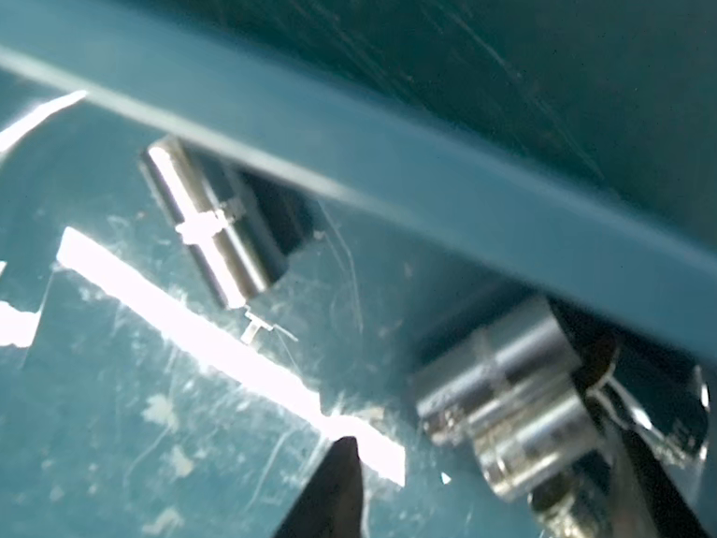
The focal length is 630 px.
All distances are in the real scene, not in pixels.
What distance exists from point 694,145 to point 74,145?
0.10 metres

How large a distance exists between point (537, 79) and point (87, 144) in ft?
0.23

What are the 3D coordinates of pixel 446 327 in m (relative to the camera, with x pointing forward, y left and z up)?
(0.107, -0.015, -0.008)

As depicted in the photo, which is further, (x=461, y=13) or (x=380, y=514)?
(x=380, y=514)

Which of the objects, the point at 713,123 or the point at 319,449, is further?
the point at 319,449

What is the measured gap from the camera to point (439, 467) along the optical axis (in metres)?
0.12

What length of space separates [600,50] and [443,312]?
47 mm

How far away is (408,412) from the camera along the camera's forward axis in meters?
0.11

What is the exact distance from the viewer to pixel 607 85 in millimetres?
93

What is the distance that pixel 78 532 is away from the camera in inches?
5.02

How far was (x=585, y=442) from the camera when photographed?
10.1 cm

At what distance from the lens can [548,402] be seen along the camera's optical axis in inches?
3.91

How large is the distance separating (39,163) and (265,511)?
65 millimetres

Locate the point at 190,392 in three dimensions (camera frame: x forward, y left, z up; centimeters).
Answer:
(11.6, 2.6, -1.7)

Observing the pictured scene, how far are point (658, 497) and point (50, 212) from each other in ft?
0.31

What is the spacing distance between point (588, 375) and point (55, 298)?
0.08m

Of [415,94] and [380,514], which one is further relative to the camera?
[380,514]

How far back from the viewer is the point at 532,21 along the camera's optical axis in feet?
0.30

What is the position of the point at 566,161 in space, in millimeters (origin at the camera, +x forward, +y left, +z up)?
(98, -34, 16)

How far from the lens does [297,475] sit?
120 millimetres

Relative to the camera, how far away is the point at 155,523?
12.5cm
